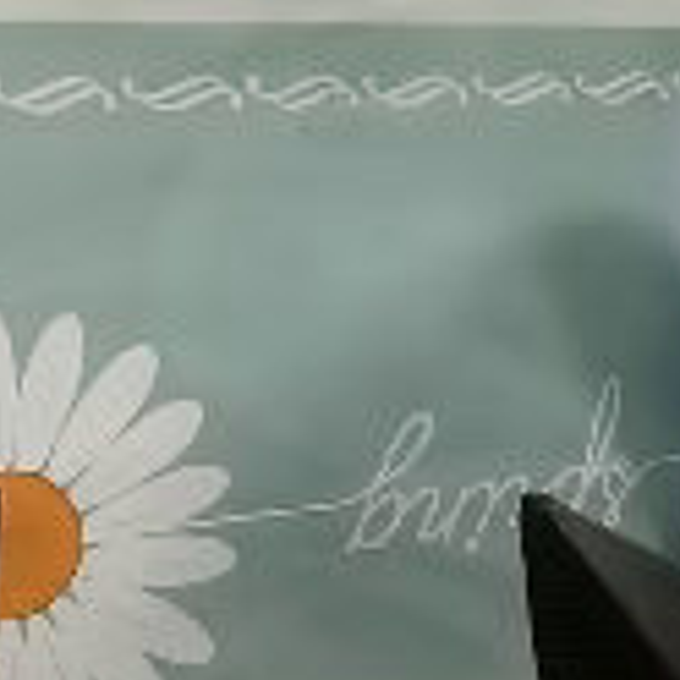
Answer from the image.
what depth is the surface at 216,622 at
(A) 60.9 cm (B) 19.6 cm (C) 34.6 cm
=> C
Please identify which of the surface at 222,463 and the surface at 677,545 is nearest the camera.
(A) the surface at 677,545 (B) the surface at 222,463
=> B
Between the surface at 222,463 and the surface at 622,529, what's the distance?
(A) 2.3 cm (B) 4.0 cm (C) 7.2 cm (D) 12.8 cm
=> D
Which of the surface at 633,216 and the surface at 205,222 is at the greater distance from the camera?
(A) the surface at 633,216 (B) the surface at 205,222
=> A
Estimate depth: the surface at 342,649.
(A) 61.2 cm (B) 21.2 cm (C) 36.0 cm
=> C
